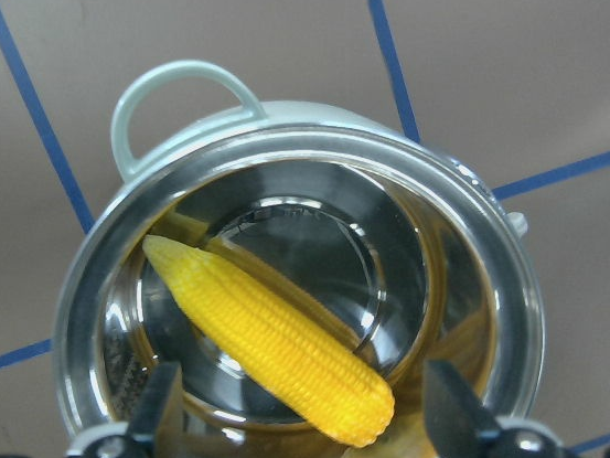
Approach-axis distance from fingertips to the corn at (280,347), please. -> 4.8 in from the fingertips.
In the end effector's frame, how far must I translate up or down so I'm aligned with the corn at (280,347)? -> Move the gripper 1.5 in down.
